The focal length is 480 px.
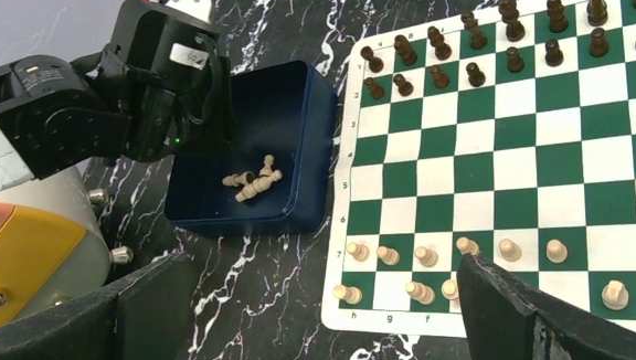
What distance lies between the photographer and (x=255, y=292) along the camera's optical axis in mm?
526

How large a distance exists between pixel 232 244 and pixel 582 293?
37.4cm

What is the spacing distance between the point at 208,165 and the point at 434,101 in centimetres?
30.2

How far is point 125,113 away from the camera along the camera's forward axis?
0.381m

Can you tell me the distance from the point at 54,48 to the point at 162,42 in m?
0.508

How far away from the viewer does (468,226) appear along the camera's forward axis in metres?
0.423

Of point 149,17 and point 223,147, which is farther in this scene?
point 223,147

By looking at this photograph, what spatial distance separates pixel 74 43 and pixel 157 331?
80.3cm

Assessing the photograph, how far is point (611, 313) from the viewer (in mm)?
340

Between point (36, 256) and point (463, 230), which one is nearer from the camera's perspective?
point (463, 230)

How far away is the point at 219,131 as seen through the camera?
0.494 meters

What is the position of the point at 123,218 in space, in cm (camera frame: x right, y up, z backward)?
(-27.7, -5.5, -69.7)

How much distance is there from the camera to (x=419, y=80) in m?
0.510

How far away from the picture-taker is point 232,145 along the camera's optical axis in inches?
20.08

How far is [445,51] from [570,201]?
0.204 m

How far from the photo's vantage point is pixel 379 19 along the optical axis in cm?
57.4

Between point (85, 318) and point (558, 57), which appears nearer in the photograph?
point (85, 318)

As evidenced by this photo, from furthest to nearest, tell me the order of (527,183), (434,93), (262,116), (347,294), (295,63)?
(262,116) > (295,63) > (434,93) > (347,294) > (527,183)

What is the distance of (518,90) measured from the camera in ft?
1.460

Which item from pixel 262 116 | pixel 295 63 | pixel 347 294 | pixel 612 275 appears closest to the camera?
pixel 612 275

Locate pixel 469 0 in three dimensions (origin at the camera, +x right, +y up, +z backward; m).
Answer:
(0.164, 0.193, -0.515)

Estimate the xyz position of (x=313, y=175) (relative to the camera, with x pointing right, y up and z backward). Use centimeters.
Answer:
(-0.4, 0.5, -50.3)

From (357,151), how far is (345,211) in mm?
68
